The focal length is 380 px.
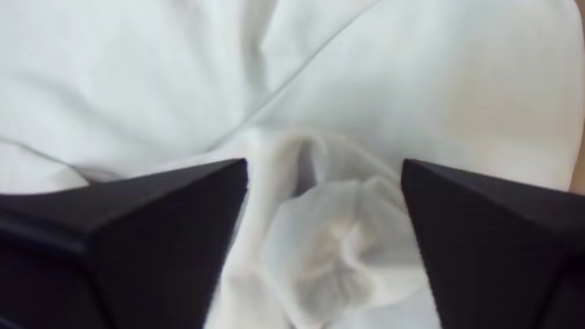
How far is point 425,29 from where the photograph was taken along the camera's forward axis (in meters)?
0.139

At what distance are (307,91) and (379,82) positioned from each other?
0.032 metres

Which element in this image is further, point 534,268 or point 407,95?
point 407,95

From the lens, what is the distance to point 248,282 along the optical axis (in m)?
0.170

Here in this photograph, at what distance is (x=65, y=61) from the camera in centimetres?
21.6

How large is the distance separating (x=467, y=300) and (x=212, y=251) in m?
0.059

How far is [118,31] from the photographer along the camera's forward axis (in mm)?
200

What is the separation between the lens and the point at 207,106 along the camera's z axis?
18.6 cm

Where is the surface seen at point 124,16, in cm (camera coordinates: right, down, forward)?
(-10.1, -8.1, 19.7)

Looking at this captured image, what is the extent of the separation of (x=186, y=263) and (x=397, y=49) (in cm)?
11.0

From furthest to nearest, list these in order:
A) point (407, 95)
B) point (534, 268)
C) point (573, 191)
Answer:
1. point (573, 191)
2. point (407, 95)
3. point (534, 268)

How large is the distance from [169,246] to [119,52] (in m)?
0.171

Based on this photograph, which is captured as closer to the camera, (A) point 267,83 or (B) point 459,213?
(B) point 459,213

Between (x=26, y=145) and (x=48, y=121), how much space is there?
0.036m

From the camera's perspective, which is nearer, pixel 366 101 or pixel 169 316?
pixel 169 316

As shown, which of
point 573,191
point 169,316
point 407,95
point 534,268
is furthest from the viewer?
point 573,191

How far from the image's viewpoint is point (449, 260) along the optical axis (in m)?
0.079

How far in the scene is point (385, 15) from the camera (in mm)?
145

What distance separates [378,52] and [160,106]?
11.8cm

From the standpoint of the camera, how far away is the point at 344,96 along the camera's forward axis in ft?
0.492

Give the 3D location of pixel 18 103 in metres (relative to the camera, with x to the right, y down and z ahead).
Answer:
(-0.205, -0.030, 0.229)

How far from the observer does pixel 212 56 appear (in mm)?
181

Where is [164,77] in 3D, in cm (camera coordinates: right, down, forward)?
(-6.9, -4.4, 19.3)
